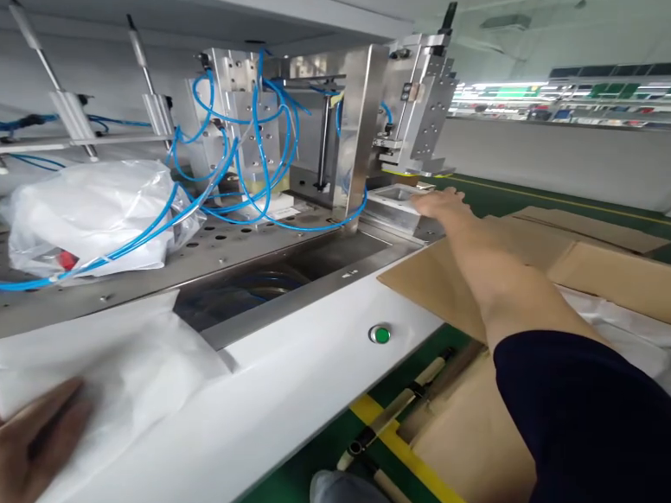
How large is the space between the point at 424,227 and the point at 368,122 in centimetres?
31.8

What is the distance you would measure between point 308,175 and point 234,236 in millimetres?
484

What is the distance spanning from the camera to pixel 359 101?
36.7 centimetres

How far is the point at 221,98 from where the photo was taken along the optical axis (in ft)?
1.318

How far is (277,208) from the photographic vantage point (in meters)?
0.547

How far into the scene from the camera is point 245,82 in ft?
1.350

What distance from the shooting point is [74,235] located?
353 millimetres

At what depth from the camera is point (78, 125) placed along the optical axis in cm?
44.2

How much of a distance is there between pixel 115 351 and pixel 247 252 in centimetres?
22.4

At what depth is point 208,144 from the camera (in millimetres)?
469

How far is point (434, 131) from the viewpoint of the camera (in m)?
0.516

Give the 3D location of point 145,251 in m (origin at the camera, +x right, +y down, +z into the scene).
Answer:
(-0.288, 0.002, 0.384)

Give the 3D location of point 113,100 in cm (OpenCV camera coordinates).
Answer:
(-54.2, -48.7, 56.6)

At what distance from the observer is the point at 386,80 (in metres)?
0.452

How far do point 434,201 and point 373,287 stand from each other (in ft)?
0.790

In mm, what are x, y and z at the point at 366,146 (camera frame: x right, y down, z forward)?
(49, -225, 428)

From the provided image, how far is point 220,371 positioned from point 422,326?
1.029ft

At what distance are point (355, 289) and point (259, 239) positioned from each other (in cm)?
19.9
